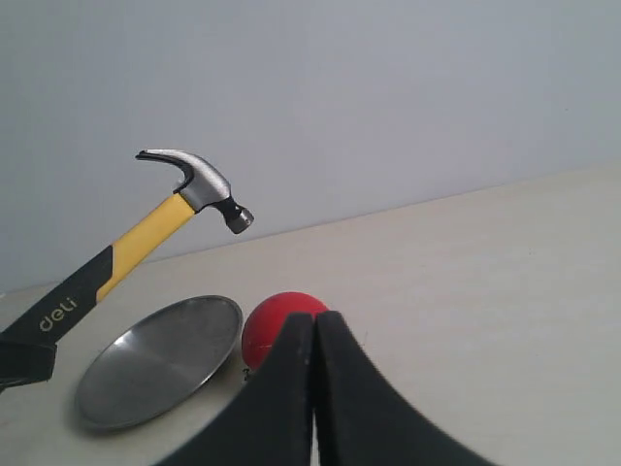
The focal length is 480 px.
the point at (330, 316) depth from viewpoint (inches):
4.4
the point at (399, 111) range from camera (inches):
24.4
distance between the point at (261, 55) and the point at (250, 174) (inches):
6.9
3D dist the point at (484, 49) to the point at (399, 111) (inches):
4.7
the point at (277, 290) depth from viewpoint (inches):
24.0
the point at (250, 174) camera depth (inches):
28.2
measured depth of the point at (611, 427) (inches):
12.2
